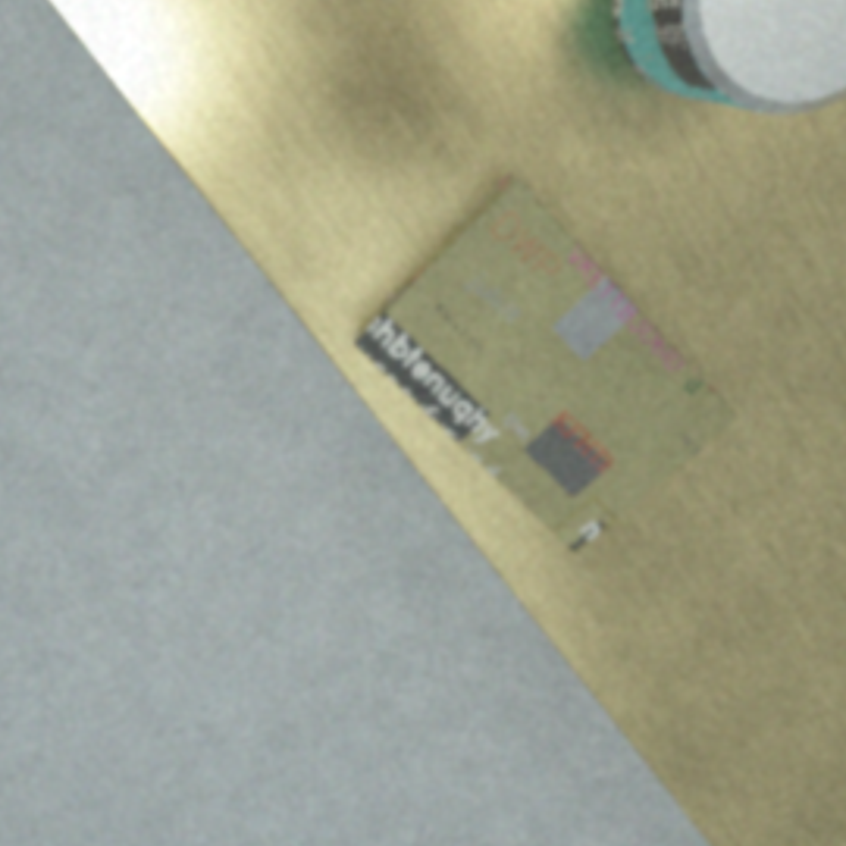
The forward offset of the box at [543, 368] from the gripper's fingertips along the gripper's axis is 13.4 in.
The sideways correction needed to align the end effector with the can is 4.3 in right.
The in-plane displacement between the gripper axis and point [759, 101] amounts to 4.4 in right and 2.5 in up.
From the current fingertip position, point [377, 89] is reached by moving 0.4 in left, 2.6 in up and 14.1 in forward.
